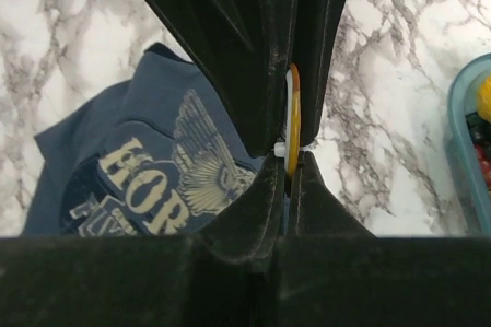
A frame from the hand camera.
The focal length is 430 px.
depth from camera for the brooch seen at (292, 107)
1) 8.8 cm 2) 13.3 cm
Answer: 2
left/right distance from the fingertips to the brooch seen at (292, 107)
Answer: right: 0.1 cm
